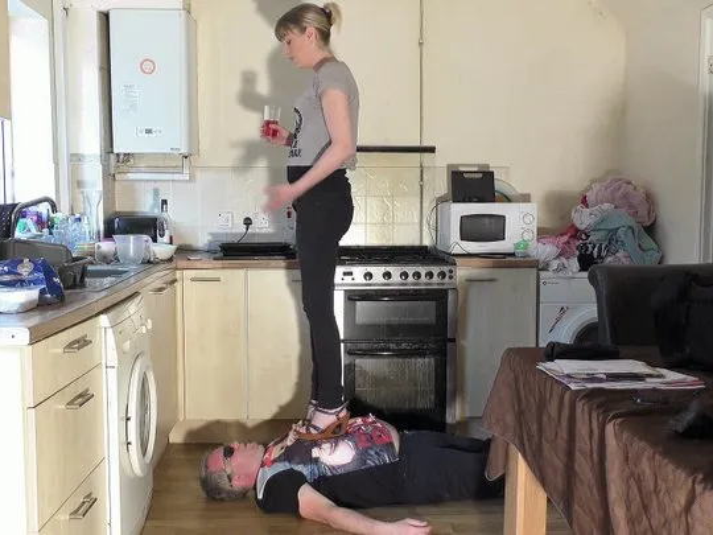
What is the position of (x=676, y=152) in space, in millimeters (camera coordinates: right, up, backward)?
(1588, 570, -3826)

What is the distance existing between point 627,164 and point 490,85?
889mm

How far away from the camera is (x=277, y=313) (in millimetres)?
3696

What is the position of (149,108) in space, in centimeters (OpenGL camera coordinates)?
(-102, 78, -377)

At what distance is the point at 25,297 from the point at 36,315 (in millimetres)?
77

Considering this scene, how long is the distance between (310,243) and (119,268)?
759 mm

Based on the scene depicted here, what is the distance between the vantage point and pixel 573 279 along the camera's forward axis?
3.72m

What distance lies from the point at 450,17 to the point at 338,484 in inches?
107

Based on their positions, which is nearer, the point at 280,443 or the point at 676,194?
the point at 280,443

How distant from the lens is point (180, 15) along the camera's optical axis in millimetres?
3772

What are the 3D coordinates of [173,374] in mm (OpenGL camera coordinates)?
(-858, -502, -3583)

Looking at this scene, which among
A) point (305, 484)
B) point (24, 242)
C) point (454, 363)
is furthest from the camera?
point (454, 363)

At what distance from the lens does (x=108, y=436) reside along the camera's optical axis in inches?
86.6

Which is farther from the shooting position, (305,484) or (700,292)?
(305,484)

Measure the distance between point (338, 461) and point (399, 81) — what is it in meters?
2.29

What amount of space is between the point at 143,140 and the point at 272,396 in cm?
142

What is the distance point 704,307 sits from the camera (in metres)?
1.64

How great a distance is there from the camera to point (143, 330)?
101 inches

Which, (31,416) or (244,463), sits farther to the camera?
(244,463)

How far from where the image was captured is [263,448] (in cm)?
292

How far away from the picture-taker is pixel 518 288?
12.2 ft

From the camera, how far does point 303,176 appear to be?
114 inches

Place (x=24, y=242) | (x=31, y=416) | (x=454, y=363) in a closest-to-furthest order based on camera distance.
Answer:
(x=31, y=416) → (x=24, y=242) → (x=454, y=363)
